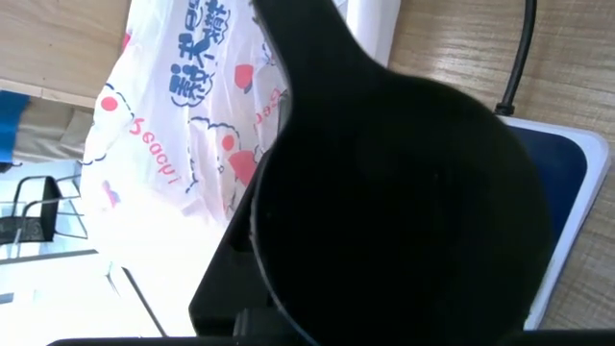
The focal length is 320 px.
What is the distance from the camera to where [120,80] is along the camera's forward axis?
25.6 centimetres

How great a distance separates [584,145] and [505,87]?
0.301 feet

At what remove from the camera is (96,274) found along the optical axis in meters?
2.21

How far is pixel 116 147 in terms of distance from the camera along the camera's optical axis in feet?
0.86

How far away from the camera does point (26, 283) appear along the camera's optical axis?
6.416ft

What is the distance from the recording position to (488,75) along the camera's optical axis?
191mm

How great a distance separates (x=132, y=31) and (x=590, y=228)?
33.2 cm

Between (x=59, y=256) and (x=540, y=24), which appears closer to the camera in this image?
(x=540, y=24)

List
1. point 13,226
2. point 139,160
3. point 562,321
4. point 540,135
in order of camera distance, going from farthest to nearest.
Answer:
point 13,226, point 139,160, point 562,321, point 540,135

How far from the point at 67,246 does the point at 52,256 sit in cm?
10.8

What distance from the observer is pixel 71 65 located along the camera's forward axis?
605mm

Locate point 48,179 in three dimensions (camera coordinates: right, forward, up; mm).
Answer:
(-1943, 2355, -48)

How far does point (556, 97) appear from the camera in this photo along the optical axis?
0.17m

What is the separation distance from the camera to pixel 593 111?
157 mm

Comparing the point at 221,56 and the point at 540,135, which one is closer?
the point at 540,135

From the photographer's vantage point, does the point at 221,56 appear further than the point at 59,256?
No

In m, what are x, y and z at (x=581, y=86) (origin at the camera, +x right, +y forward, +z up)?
(0.142, 0.161, 0.045)

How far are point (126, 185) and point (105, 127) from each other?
0.175ft

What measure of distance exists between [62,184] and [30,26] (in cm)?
238.6

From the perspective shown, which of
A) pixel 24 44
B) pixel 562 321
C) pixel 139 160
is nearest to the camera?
pixel 562 321

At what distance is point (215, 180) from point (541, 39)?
0.30 meters

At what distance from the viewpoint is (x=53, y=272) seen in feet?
6.84

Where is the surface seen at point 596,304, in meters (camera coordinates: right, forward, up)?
(0.137, 0.147, -0.062)
